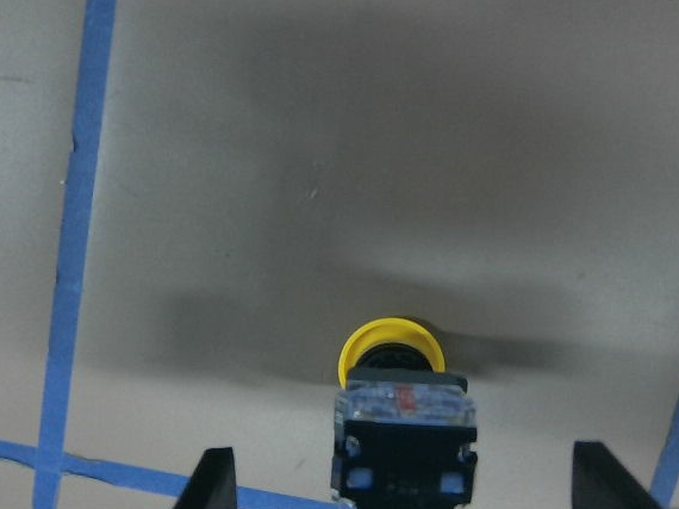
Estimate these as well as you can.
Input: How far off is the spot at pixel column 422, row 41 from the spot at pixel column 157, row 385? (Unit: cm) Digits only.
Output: 15.7
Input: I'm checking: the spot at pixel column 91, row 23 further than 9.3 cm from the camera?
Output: yes
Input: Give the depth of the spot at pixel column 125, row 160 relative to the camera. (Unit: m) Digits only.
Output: 0.198
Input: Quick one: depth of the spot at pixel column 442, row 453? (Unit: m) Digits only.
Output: 0.129
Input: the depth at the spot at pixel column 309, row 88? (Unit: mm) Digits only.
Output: 192
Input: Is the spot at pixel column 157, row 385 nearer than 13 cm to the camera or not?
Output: no
